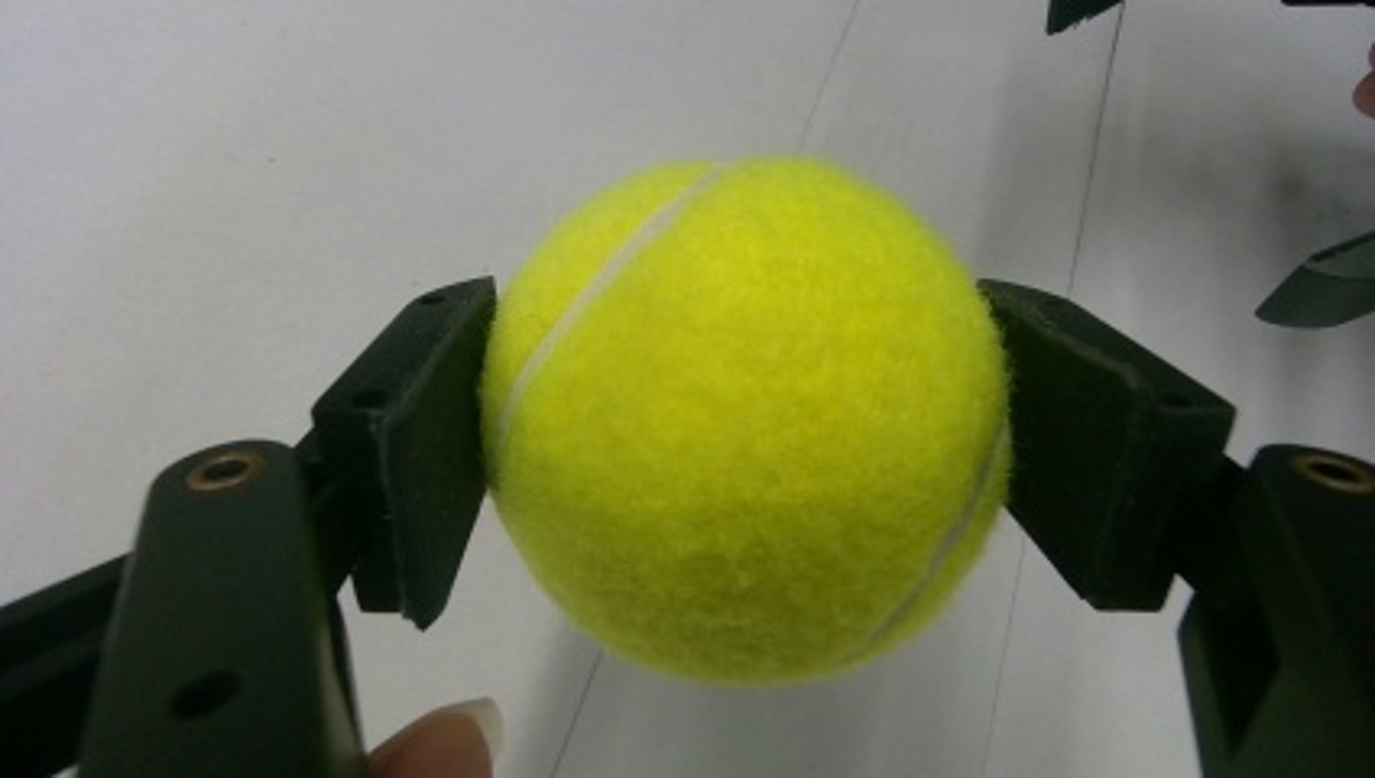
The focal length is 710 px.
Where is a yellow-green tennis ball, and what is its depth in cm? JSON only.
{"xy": [747, 380], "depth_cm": 7.4}
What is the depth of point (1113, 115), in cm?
24.6
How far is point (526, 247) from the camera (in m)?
0.20
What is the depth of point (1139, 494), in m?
0.08
